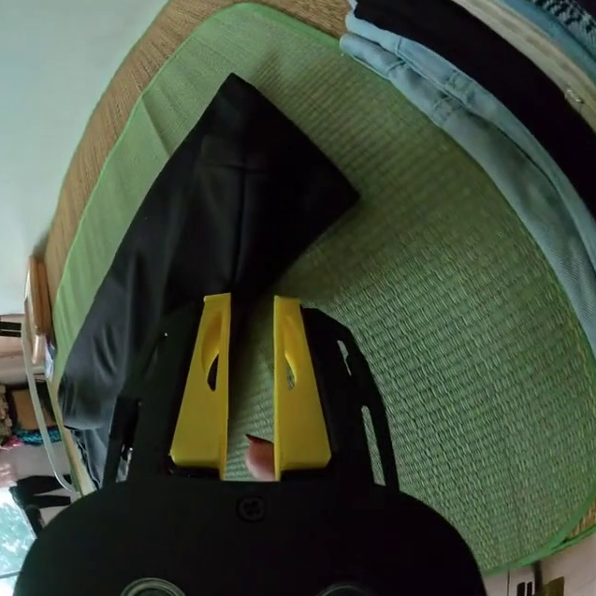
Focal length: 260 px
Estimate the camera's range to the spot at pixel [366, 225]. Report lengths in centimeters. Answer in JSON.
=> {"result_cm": 16.3}
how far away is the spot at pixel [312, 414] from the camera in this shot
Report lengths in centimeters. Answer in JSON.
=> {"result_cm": 7.2}
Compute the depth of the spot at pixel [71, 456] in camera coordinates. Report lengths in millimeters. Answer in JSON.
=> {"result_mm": 643}
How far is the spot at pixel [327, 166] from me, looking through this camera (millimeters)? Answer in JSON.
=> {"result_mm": 168}
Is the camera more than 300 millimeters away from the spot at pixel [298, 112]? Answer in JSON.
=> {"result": false}
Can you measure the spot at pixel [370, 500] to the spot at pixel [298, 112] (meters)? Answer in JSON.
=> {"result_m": 0.230}
